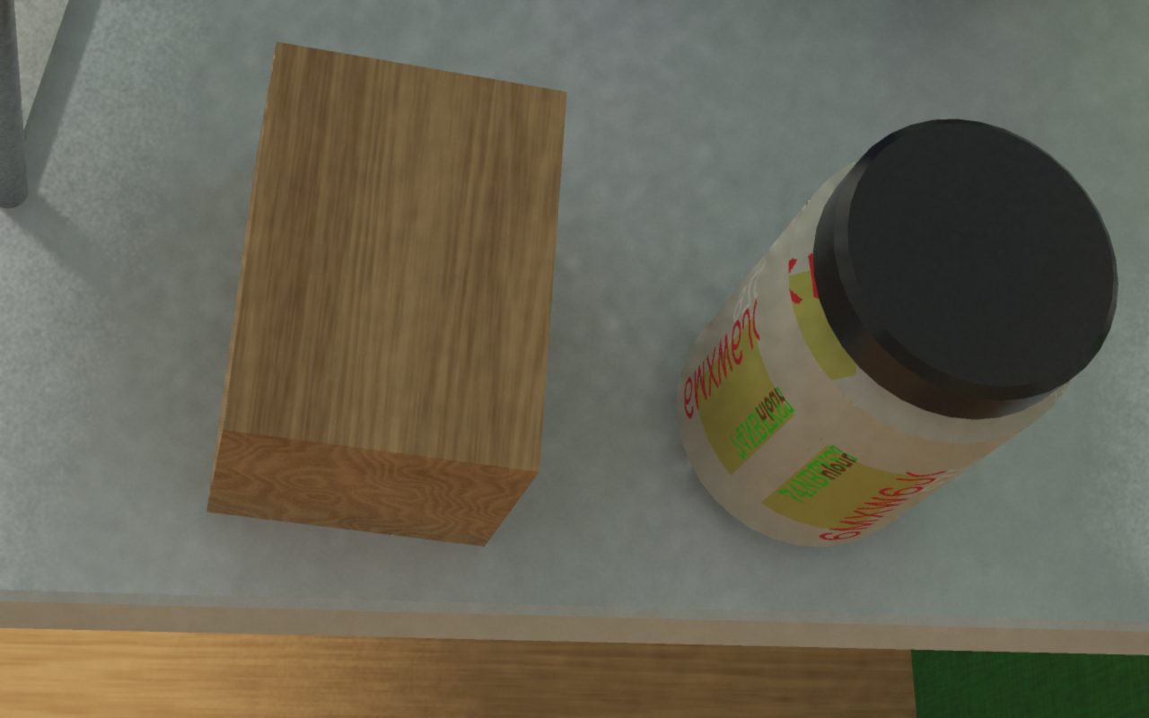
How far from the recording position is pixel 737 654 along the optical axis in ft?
4.516

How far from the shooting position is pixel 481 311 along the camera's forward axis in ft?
1.246

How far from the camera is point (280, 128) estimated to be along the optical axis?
384 mm

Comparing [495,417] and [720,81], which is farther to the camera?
[720,81]

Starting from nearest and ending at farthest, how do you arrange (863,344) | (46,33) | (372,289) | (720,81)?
1. (863,344)
2. (372,289)
3. (46,33)
4. (720,81)

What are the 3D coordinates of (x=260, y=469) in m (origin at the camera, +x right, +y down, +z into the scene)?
(-0.062, 0.022, 0.381)

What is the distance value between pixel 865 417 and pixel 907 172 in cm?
4.7

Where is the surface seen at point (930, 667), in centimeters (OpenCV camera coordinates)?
(25.5, 22.1, 137.3)

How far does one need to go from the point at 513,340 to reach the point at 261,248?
52 mm

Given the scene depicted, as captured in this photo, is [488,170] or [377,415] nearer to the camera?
[377,415]

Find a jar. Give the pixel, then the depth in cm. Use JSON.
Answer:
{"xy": [897, 333], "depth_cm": 34.6}

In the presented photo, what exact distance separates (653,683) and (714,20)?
0.925 meters

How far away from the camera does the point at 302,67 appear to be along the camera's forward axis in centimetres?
38.9

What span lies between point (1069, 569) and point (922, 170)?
0.452ft

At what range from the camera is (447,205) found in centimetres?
38.6

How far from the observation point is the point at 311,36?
1.499ft

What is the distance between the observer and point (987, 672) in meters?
1.282

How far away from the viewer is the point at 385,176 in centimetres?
38.5
